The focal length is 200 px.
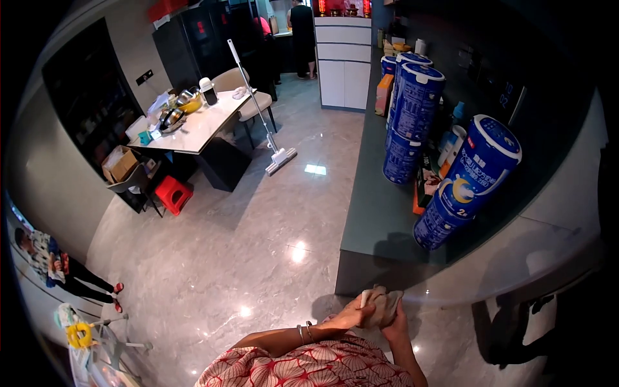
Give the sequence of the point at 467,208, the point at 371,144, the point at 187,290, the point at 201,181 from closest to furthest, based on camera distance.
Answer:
the point at 467,208 < the point at 371,144 < the point at 187,290 < the point at 201,181

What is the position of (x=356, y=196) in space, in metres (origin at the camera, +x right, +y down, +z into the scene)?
(0.124, 0.010, 0.535)

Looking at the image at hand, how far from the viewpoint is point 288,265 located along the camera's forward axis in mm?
1352

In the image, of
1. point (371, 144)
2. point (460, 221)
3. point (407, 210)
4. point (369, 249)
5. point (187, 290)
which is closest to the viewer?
point (460, 221)

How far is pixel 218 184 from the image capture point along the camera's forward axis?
6.011ft

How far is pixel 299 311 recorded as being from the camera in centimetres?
113.0

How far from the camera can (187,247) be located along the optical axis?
4.744ft

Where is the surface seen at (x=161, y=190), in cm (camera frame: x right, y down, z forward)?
(-144.0, -2.3, 153.2)

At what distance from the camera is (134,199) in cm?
153.8

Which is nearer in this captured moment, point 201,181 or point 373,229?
point 373,229

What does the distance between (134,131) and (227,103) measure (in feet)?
3.02

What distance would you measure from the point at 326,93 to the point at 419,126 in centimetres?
209.5

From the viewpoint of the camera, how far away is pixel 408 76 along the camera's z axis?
0.32 meters

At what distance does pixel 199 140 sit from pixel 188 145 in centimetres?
9.3

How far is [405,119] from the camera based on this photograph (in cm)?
38.5

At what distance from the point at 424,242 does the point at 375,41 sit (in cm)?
188.9

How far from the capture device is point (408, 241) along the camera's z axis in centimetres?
46.0

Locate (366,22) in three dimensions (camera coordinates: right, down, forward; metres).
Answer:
(0.538, -1.637, 1.325)

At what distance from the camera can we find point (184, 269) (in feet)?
4.30

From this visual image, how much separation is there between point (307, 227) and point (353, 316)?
1.10 metres

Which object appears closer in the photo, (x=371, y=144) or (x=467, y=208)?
(x=467, y=208)

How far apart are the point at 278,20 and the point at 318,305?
3.86 m

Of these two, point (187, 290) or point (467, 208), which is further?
point (187, 290)
